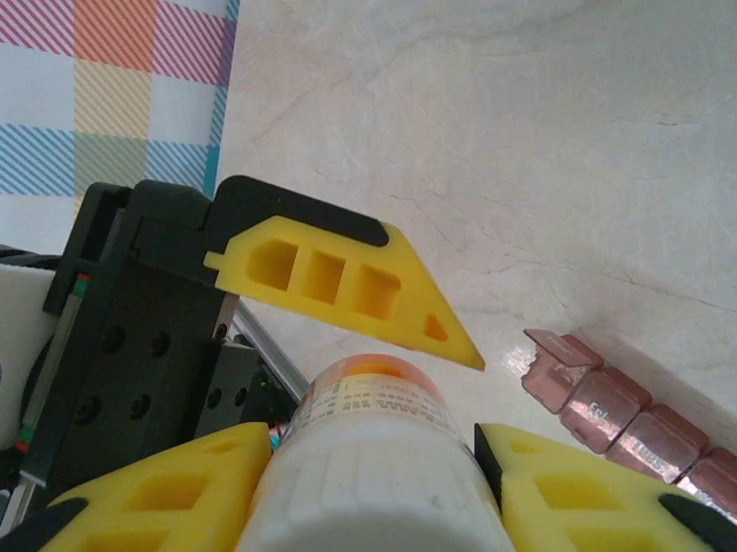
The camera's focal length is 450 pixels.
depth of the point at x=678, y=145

217 mm

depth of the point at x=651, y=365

234 mm

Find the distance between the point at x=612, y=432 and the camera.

228 mm

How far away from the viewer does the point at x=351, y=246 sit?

98 mm

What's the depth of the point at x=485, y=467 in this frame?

81 mm

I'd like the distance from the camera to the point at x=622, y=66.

233 mm

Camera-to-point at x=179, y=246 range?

100 mm

